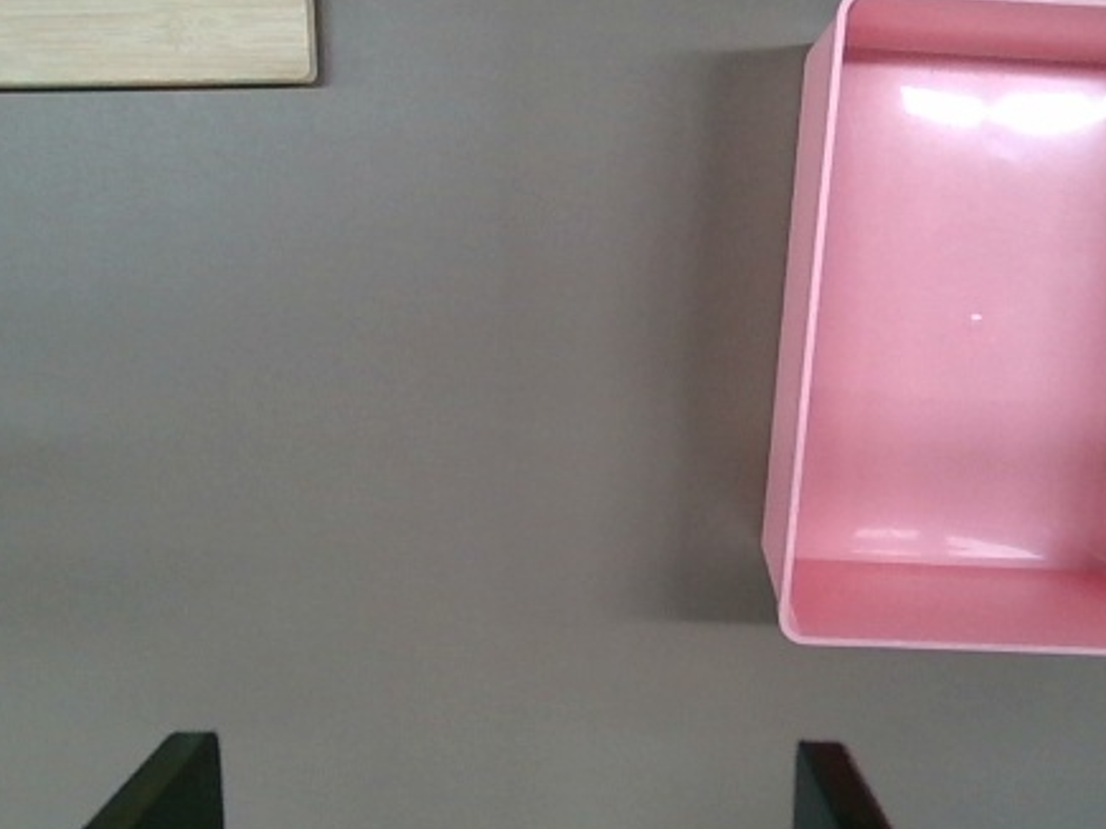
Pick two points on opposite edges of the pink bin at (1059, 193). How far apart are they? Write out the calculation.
Physical size ≈ 32.5 cm
Opposite edges: (1025, 649), (1084, 1)
Apparent size = √((1084 − 1025)² + (649 − 1)²) = 651 px
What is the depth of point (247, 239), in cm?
56.1
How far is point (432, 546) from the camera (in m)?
0.598
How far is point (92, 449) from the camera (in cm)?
58.4
